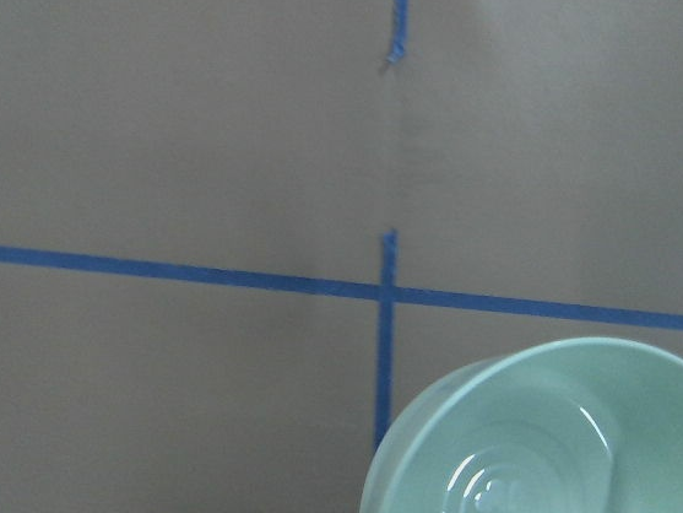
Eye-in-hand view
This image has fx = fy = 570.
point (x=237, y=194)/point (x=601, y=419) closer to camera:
Point (x=601, y=419).
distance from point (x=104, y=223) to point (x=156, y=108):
0.081 metres.
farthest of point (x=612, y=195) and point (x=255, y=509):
Point (x=612, y=195).
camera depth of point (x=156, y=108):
0.365 metres.
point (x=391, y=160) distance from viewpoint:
0.377 metres.
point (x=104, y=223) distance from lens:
0.350 metres.
